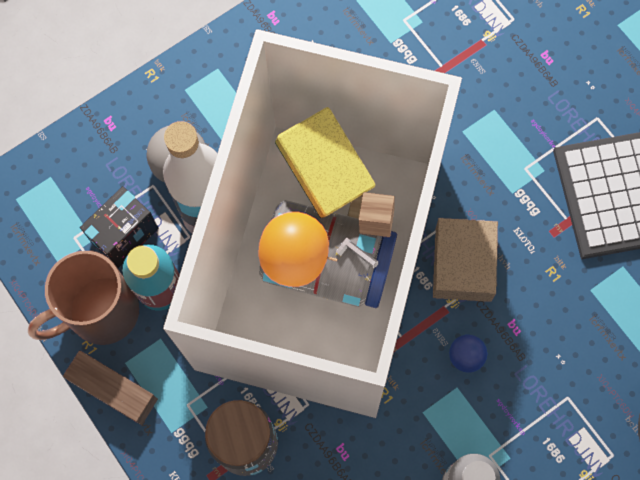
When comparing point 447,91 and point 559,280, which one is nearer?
point 447,91

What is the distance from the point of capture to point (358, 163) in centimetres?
108.9

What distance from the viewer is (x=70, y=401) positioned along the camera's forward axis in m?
2.06

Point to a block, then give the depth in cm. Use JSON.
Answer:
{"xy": [110, 387], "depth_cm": 114.1}

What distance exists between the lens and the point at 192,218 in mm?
1151

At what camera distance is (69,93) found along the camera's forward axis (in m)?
2.24

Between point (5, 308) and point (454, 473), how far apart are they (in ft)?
4.24

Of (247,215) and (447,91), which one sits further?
(247,215)

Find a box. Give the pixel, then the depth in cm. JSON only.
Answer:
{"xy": [465, 259], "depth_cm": 116.7}

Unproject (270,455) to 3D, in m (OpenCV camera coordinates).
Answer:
(-0.050, 0.216, 1.099)

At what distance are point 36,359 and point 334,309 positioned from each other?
1.06m

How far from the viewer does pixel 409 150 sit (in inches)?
47.75

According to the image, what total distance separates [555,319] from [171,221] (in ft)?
1.43

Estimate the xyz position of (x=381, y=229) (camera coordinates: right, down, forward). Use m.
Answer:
(0.061, -0.010, 1.087)

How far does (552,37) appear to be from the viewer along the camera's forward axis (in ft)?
4.21

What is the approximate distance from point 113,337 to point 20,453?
980mm

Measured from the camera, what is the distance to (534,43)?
1280 mm

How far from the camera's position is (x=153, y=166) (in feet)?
3.91
